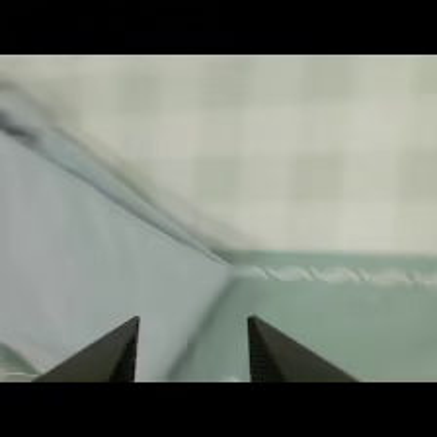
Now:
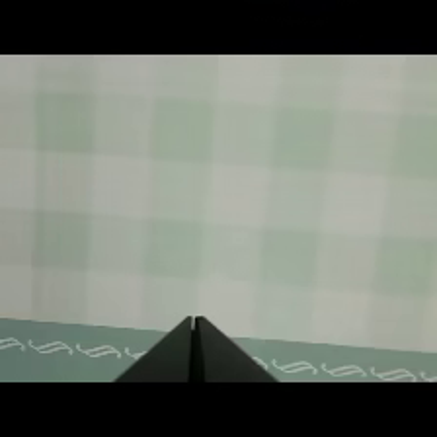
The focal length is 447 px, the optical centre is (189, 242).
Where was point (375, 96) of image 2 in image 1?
out of view
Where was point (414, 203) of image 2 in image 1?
out of view
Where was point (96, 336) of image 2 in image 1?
[247, 255]
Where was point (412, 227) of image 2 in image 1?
out of view
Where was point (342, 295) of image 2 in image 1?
out of view
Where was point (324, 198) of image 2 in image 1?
out of view
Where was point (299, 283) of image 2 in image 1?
out of view
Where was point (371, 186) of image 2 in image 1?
out of view
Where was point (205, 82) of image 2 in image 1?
out of view
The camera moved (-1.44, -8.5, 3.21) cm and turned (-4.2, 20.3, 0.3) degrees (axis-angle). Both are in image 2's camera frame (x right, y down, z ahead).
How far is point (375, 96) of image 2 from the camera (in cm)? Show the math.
Match in image 1: out of view, so can't triangulate
Estimated depth ≈ 29.5 cm
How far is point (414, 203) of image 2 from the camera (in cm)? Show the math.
Match in image 1: out of view, so can't triangulate
Estimated depth ≈ 30.6 cm
